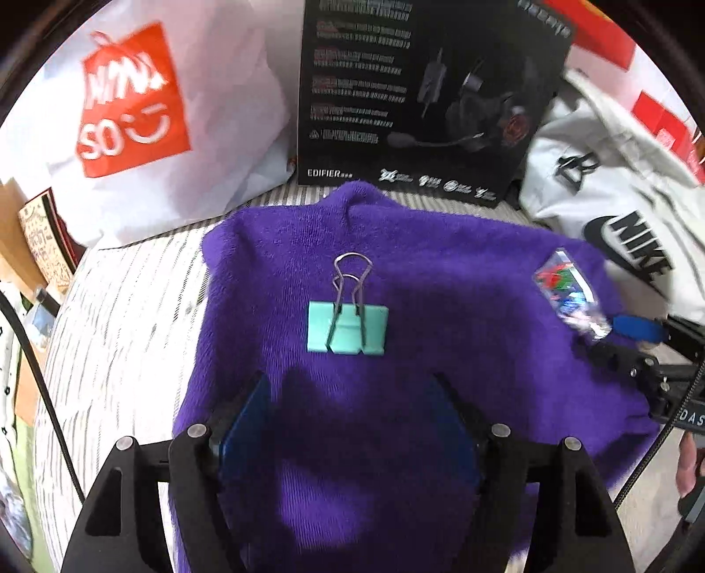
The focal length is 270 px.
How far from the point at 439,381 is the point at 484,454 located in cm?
4.3

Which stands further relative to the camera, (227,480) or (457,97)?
(457,97)

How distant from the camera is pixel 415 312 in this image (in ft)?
0.54

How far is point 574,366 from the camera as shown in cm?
15.4

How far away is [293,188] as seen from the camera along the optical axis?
0.22 m

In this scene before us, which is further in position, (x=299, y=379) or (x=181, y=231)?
(x=181, y=231)

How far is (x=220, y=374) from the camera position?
0.356 ft

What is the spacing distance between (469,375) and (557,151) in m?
0.24

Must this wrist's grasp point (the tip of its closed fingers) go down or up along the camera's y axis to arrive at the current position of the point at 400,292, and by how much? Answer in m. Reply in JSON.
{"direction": "up", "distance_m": 0.044}

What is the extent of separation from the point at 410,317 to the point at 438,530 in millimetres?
126

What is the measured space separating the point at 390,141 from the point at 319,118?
0.06 metres

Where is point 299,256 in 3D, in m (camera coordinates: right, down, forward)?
(-0.030, -0.031, 0.164)

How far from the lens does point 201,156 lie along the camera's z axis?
129 millimetres

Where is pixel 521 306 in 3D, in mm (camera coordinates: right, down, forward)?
(132, 0, 176)

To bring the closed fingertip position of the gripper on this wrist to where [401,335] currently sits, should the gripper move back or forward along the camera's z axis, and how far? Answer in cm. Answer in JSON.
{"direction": "forward", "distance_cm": 2.5}

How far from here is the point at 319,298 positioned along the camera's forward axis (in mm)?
161

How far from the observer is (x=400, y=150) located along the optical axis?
0.20 m

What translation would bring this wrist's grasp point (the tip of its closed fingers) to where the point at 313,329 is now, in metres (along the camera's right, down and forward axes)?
(-0.018, -0.023, 0.008)

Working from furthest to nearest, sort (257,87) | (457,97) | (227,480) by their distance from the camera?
(457,97) → (257,87) → (227,480)

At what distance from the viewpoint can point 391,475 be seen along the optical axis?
0.377ft

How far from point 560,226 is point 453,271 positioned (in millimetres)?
163

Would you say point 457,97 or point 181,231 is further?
point 181,231

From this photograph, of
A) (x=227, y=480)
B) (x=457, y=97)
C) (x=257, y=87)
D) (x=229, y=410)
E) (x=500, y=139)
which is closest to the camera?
(x=227, y=480)

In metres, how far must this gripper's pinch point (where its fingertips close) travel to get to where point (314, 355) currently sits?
0.02

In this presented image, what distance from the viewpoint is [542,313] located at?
175 mm

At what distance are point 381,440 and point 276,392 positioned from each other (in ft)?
0.19

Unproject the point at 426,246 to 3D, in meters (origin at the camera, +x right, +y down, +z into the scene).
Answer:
(0.053, -0.041, 0.177)
